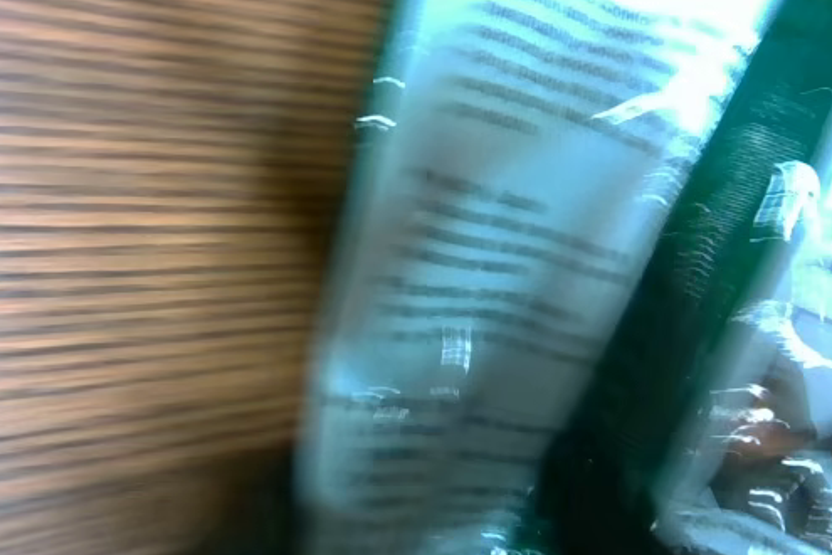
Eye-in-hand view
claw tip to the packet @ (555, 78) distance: 68 millimeters
